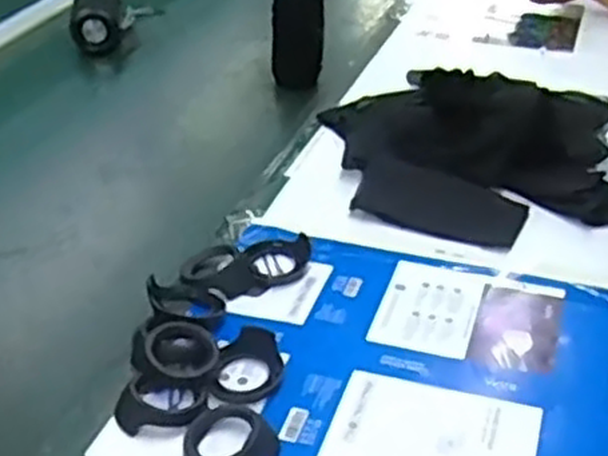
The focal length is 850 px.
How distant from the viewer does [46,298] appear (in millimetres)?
812

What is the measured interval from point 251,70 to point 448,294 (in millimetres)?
581

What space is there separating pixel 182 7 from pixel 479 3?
475 mm

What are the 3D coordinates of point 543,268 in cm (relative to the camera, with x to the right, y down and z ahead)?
(22.7, 3.9, 78.8)

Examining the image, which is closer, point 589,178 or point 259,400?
point 259,400

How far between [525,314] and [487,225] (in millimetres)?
144

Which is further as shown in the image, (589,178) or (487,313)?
(589,178)

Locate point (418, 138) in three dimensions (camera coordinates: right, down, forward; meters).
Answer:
(0.122, -0.090, 0.886)

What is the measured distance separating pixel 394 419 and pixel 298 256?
0.216m

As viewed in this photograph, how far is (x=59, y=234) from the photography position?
2.846 feet

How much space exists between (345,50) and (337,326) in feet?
2.174

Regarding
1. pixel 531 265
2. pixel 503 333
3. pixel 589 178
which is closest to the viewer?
pixel 503 333

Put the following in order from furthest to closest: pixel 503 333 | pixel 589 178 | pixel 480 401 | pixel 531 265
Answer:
pixel 589 178 → pixel 531 265 → pixel 503 333 → pixel 480 401

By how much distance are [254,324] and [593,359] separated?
0.922ft

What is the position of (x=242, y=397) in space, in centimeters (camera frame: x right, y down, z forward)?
(-4.5, 13.0, 64.1)

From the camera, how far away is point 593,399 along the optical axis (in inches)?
24.83

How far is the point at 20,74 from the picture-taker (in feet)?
3.982

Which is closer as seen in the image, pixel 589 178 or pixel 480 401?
pixel 480 401

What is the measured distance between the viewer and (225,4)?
4.571 ft

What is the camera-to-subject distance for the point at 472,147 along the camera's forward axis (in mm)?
896

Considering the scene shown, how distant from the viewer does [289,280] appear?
769mm

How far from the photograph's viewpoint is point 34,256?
33.51 inches

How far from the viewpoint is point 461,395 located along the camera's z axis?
0.635 metres
